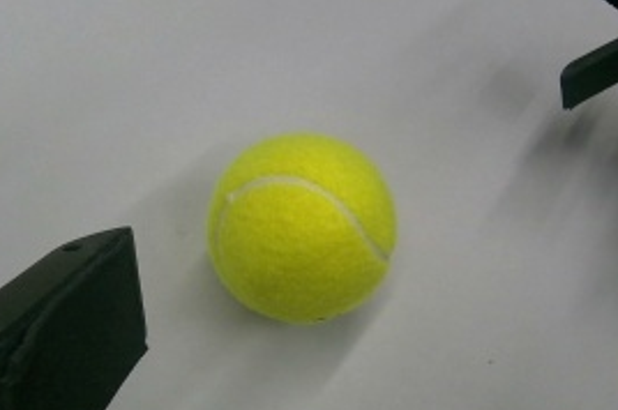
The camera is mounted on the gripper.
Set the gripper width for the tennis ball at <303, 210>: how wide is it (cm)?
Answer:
6.0
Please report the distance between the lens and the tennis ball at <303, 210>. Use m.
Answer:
0.147
